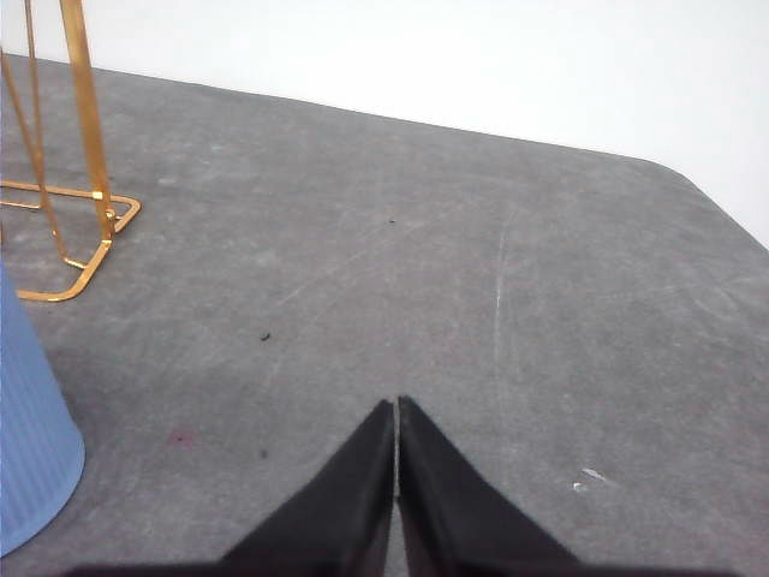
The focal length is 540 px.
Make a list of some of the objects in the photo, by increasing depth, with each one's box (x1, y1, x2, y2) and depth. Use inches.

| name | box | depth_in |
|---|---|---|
| blue plastic bin | [0, 262, 85, 555] | 7.8 |
| gold metal stand | [0, 0, 141, 302] | 13.9 |

